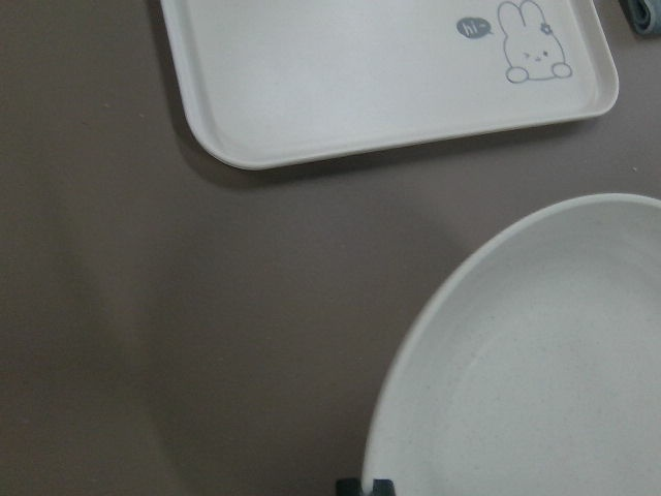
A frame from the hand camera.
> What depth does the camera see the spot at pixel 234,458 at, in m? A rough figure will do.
0.23 metres
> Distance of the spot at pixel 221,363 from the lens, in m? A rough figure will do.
0.24 metres
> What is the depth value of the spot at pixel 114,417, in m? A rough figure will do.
0.22 metres
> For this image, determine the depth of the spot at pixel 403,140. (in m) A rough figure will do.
0.29 metres
